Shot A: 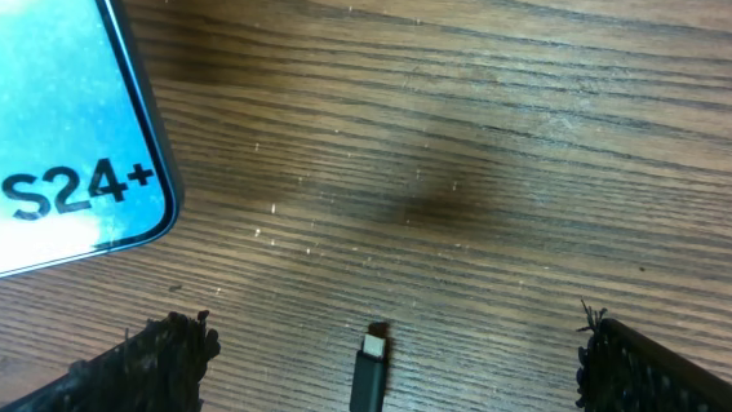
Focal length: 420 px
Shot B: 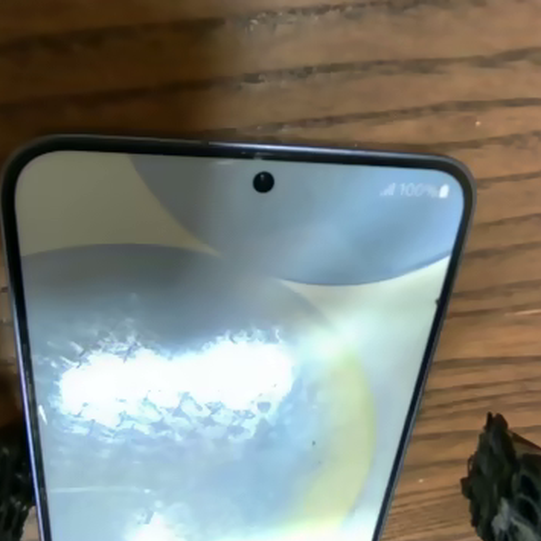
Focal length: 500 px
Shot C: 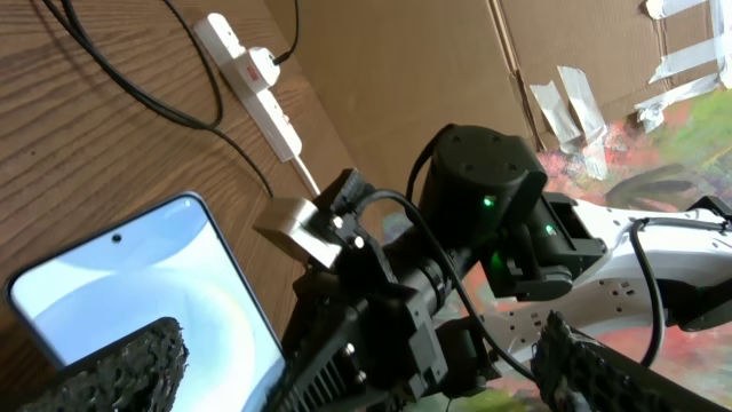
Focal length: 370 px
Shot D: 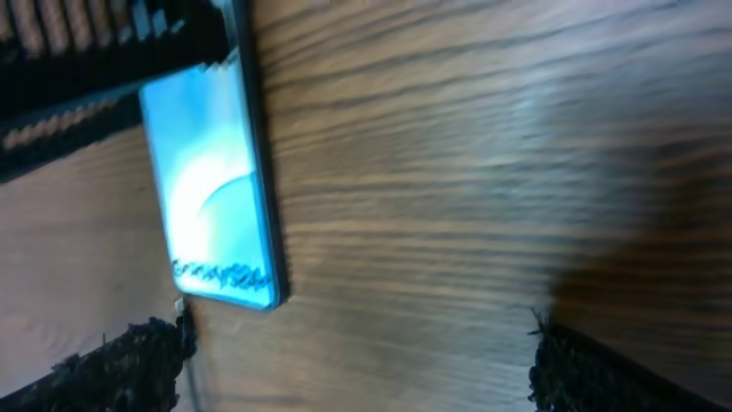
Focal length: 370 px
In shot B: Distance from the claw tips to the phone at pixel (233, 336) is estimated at 24 millimeters.
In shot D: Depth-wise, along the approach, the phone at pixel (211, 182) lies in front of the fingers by 75 millimeters.
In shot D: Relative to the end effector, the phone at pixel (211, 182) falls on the left.
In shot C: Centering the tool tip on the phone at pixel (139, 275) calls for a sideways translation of 88 millimeters left.
